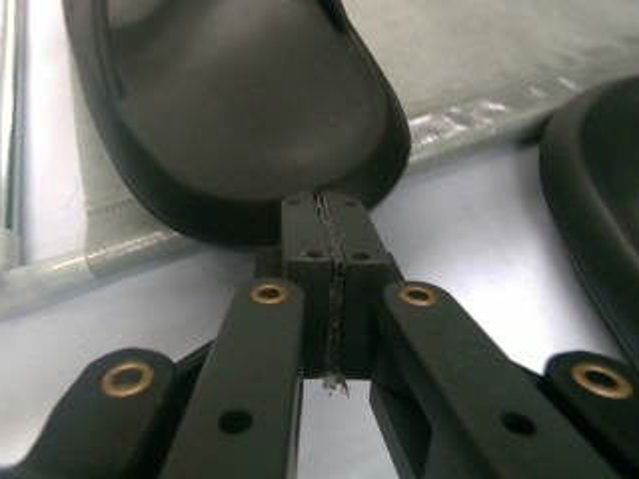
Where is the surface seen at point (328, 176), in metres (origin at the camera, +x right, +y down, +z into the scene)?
(0.002, -0.015, 0.101)

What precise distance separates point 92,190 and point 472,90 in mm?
151

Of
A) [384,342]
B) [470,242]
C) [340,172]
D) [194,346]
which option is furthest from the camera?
[470,242]

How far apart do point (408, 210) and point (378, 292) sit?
0.07 metres

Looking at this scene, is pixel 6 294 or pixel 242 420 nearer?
pixel 242 420

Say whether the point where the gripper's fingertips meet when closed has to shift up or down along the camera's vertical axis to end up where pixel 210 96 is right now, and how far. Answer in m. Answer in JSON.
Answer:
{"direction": "up", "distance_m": 0.037}

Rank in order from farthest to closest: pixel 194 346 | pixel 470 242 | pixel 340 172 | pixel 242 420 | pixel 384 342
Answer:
pixel 470 242 > pixel 194 346 > pixel 340 172 > pixel 384 342 > pixel 242 420

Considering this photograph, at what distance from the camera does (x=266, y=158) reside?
104mm

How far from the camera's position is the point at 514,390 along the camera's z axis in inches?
2.25

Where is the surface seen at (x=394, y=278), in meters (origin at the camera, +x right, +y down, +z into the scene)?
(0.014, 0.007, 0.084)

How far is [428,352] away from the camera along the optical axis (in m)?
0.06

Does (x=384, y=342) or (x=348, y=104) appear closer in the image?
(x=384, y=342)

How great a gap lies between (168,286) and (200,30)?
89mm

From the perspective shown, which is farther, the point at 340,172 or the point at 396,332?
the point at 340,172

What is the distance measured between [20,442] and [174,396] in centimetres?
8.5

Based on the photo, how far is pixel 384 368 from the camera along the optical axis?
0.08m

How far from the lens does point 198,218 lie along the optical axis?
0.323 ft

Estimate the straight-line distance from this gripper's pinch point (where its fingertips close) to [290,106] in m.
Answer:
0.03

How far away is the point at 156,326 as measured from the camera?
12.8 cm

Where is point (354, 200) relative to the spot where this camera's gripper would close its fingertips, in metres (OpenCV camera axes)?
(0.011, -0.004, -0.008)

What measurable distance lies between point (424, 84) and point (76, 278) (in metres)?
0.15

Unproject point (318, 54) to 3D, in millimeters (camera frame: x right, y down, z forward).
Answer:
(-1, -57, 134)

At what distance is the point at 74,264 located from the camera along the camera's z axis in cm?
13.0

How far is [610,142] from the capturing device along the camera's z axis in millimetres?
140

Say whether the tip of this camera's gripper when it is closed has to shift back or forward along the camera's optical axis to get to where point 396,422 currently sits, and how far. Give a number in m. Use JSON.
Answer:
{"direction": "back", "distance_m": 0.034}

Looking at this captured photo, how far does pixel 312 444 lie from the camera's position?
4.37 inches
